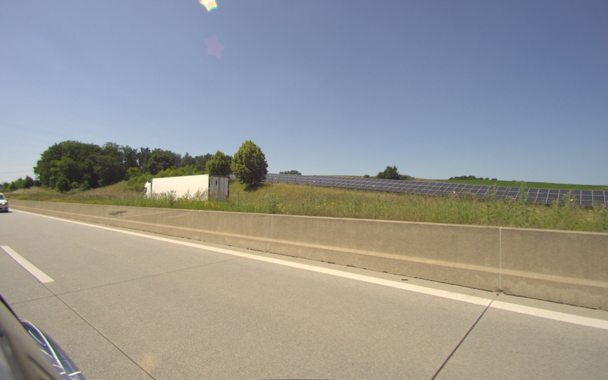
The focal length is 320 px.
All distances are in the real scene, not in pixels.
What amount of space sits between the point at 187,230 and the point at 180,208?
60.4 inches

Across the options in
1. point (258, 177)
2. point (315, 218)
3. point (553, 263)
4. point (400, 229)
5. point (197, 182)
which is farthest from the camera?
point (258, 177)

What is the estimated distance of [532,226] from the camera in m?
4.57

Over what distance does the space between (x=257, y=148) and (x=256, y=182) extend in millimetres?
5914

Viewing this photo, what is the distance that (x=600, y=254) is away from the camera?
401cm

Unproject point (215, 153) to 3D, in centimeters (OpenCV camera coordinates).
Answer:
(-1646, -689, 6220)

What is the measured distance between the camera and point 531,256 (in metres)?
4.44

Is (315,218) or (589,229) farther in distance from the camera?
(315,218)

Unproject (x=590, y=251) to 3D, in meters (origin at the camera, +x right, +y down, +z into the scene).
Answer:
(3.74, 0.78, 4.06)

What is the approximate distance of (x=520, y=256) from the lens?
14.9ft

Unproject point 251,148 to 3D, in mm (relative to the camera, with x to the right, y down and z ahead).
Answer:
(-8004, -6518, 52833)

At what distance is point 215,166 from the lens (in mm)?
61105

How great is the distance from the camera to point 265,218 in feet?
26.6

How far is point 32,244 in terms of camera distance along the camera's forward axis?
929 cm

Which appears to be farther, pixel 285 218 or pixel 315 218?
pixel 285 218

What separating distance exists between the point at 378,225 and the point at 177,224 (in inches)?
301

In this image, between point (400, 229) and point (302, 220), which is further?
point (302, 220)

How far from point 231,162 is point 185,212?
44.2 m

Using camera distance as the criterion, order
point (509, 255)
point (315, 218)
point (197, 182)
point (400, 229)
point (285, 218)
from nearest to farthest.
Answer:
point (509, 255) < point (400, 229) < point (315, 218) < point (285, 218) < point (197, 182)

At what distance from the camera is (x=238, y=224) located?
8823mm

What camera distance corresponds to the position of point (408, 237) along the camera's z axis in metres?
5.70

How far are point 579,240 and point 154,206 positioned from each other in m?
13.1

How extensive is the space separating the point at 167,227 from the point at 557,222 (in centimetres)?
1099
